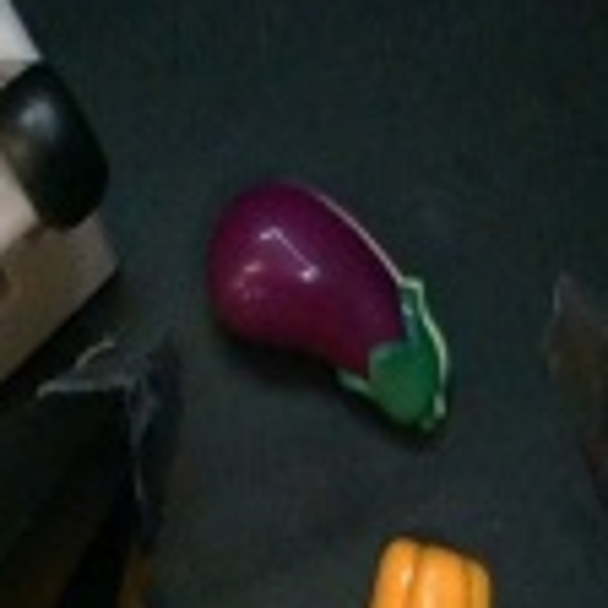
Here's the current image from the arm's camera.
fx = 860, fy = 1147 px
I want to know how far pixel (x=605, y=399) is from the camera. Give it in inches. Seen from the camera, pixel (x=605, y=399) lies at a depth of 5.0 inches.
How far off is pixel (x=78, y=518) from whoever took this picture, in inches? Pixel (x=78, y=518) appears at a camera distance of 3.9 inches.
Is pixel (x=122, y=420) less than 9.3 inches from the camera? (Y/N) Y
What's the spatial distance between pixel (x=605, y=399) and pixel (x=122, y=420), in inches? Measured in 3D, the distance from pixel (x=605, y=399) to pixel (x=122, y=420) is 2.8 inches.
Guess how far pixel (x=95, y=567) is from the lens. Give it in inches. The distance between the lens and pixel (x=95, y=567) is 4.7 inches.
